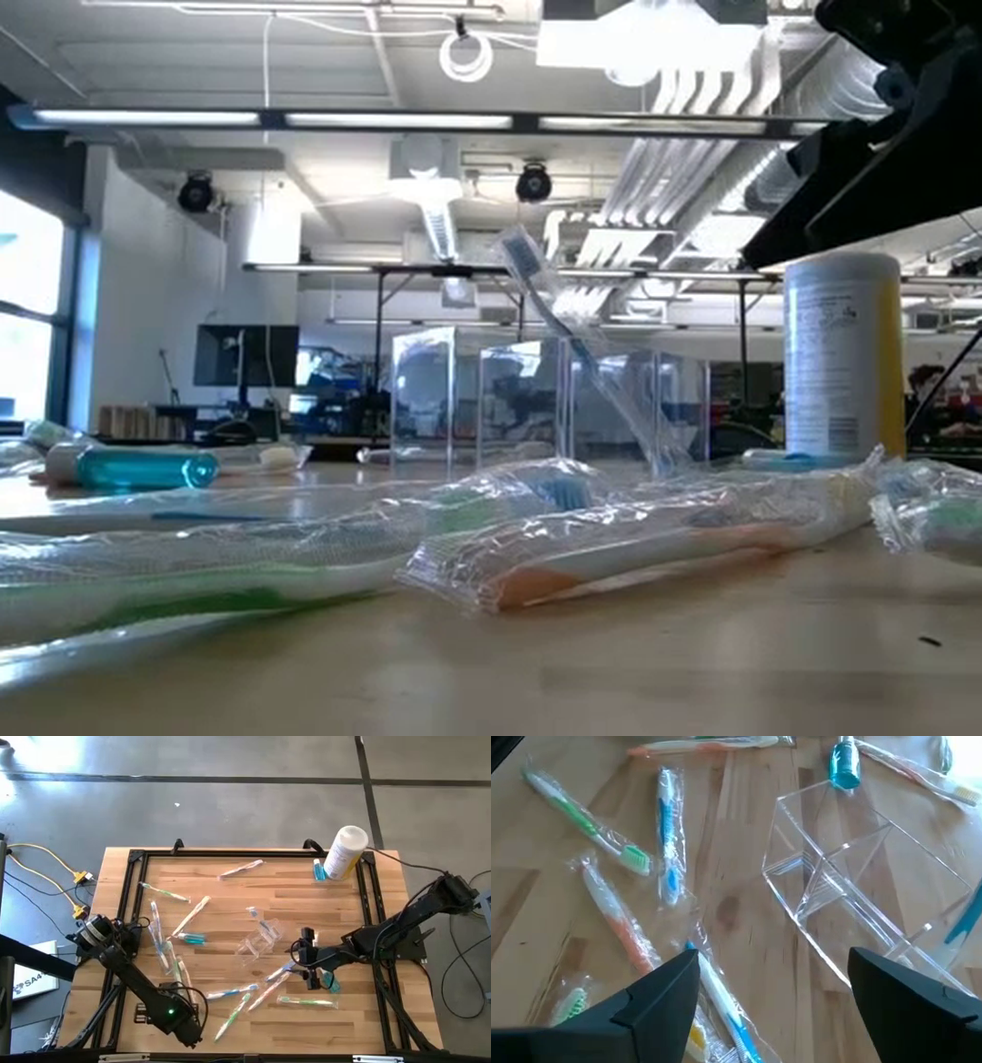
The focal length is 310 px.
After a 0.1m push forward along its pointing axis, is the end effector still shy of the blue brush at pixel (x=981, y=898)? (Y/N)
N

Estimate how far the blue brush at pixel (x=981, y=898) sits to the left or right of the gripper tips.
Something like 0.124m to the right.

